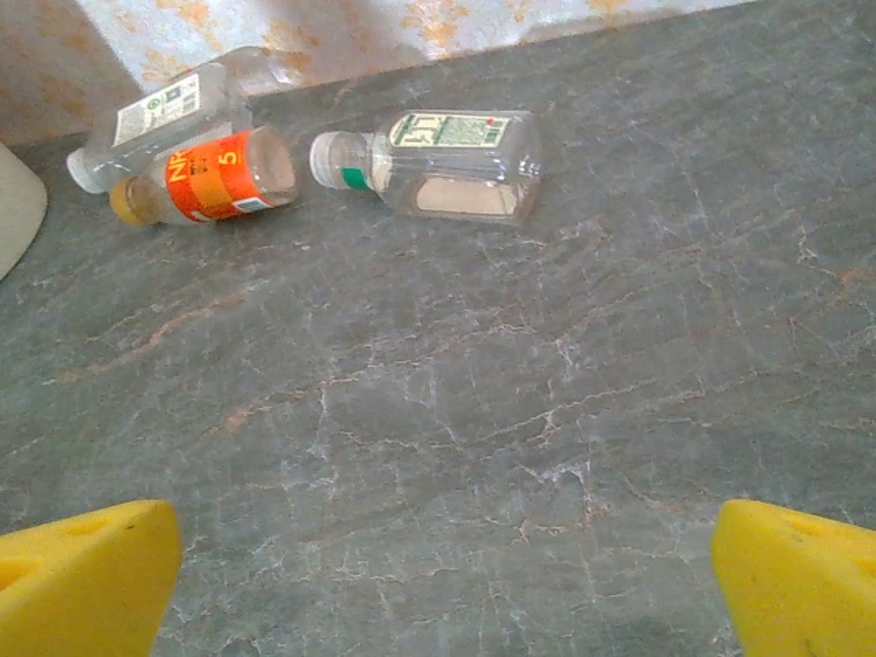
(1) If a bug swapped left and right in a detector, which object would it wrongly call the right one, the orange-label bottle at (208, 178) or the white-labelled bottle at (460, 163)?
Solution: the orange-label bottle
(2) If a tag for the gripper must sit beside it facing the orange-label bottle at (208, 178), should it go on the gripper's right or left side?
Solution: left
